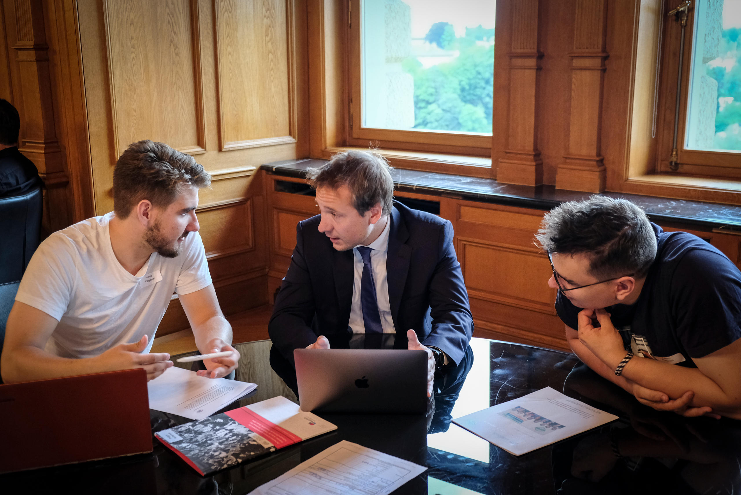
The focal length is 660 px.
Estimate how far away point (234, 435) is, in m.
1.344
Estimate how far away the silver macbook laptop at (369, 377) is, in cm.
140.2
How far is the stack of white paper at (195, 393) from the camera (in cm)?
155.3
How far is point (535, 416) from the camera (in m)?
1.394
